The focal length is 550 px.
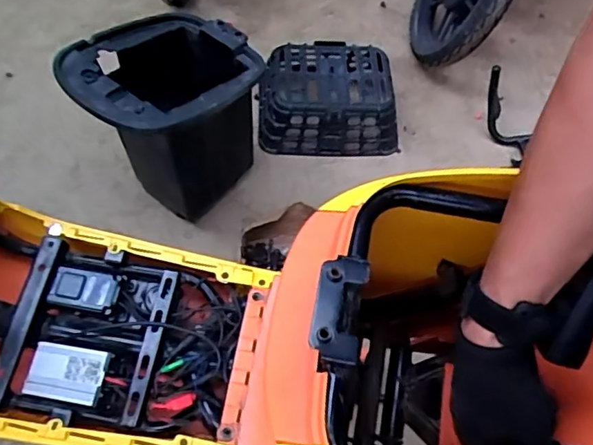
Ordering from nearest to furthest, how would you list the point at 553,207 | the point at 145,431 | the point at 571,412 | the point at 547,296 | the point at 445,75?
the point at 553,207, the point at 547,296, the point at 571,412, the point at 145,431, the point at 445,75

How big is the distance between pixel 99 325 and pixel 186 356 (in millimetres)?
131

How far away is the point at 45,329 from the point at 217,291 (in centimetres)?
23.4

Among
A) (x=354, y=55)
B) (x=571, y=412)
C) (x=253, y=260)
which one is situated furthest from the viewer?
(x=354, y=55)

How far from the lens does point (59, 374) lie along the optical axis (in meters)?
0.688

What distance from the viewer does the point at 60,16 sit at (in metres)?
1.488

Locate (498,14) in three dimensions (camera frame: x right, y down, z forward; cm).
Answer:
(41.4, -42.7, 112.5)

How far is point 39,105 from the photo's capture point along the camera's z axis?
48.95 inches

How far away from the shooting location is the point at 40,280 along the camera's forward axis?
0.734 metres

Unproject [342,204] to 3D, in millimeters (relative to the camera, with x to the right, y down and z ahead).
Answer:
(36, -14, 432)

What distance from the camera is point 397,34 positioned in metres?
1.424

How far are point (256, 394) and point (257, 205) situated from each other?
530 mm

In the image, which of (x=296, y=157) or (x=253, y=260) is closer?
(x=253, y=260)

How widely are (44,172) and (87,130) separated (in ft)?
0.566

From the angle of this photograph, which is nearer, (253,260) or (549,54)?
(253,260)

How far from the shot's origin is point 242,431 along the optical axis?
0.639 meters

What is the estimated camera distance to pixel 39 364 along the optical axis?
2.282 feet

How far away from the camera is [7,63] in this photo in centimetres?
131.1

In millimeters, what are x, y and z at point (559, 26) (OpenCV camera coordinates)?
(717, -534, 1500)

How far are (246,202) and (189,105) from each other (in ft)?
1.150

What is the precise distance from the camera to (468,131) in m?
1.272

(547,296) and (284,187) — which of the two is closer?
(547,296)

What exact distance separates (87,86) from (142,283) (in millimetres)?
308
